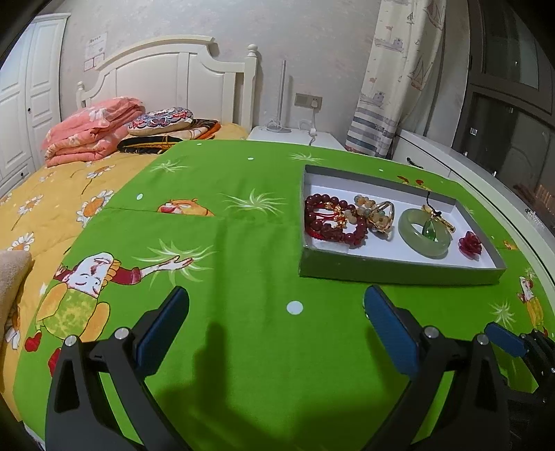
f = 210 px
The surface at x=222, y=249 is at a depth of 19.2 cm.
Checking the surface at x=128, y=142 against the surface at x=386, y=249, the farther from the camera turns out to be the surface at x=128, y=142.
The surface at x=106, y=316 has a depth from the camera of 12.0 cm.
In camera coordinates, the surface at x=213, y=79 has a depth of 106.7 cm.
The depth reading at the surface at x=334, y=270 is 16.9 cm.
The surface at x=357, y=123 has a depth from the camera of 102.1 cm.
